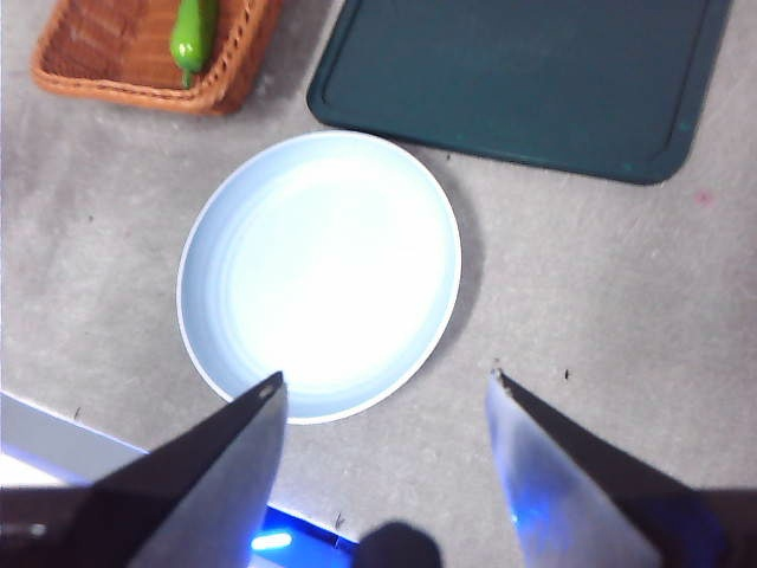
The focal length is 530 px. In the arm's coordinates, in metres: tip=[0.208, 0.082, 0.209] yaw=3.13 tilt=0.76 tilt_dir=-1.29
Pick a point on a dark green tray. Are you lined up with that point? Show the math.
Dark green tray: pixel (521, 77)
Spot straight below the gripper: (471, 438)
Error right in the picture ≈ 0.044 m
Error up in the picture ≈ 0.238 m
Picture right, in the arm's axes = (cos(yaw), sin(yaw)) = (cos(3.13), sin(3.13)) = (-1.000, 0.012)
Picture up, in the arm's axes = (-sin(yaw), cos(yaw)) = (-0.012, -1.000)
Move = error right × picture right + error up × picture up = 0.044 × (-1.000, 0.012) + 0.238 × (-0.012, -1.000) = (-0.047, -0.237) m
New position = tip + move = (0.208, 0.082) + (-0.047, -0.237) = (0.161, -0.155) m
Distance to move = √((-0.047)² + (-0.237)²) = 0.242 m
Lined up (within 0.02 m)? 0.242 ≥ 0.02, so no
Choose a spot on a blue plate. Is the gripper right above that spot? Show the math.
Blue plate: pixel (321, 272)
Spot straight below the gripper: (471, 438)
Error right in the picture ≈ -0.100 m
Error up in the picture ≈ 0.111 m
Picture right, in the arm's axes = (cos(yaw), sin(yaw)) = (cos(3.13), sin(3.13)) = (-1.000, 0.012)
Picture up, in the arm's axes = (-sin(yaw), cos(yaw)) = (-0.012, -1.000)
Move = error right × picture right + error up × picture up = -0.100 × (-1.000, 0.012) + 0.111 × (-0.012, -1.000) = (0.099, -0.112) m
New position = tip + move = (0.208, 0.082) + (0.099, -0.112) = (0.307, -0.030) m
Distance to move = √(0.099² + (-0.112)²) = 0.149 m
Lined up (within 0.02 m)? 0.149 ≥ 0.02, so no
